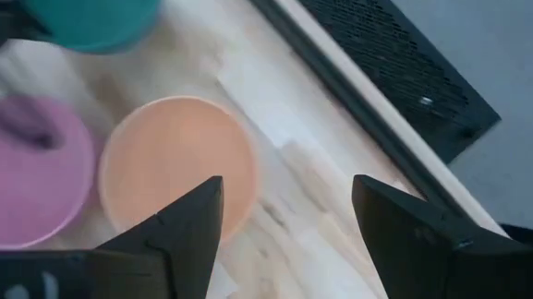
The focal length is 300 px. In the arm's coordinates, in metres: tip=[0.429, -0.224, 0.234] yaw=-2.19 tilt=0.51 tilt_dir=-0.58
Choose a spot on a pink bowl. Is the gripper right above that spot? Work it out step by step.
Pink bowl: pixel (28, 183)
Going straight down, the gripper lands at: (273, 181)
Error right in the image ≈ -0.284 m
Error up in the image ≈ -0.005 m
Image right, in the arm's axes = (cos(yaw), sin(yaw)) = (cos(-2.19), sin(-2.19)) = (-0.580, -0.814)
Image up, in the arm's axes = (-sin(yaw), cos(yaw)) = (0.814, -0.580)
Move = error right × image right + error up × image up = -0.284 × (-0.580, -0.814) + (-0.005) × (0.814, -0.580) = (0.161, 0.234) m
Goal = tip + move = (0.429, -0.224) + (0.161, 0.234) = (0.590, 0.010) m
Distance to move = √(0.161² + 0.234²) = 0.284 m
Lined up (within 0.02 m)? 0.284 ≥ 0.02, so no
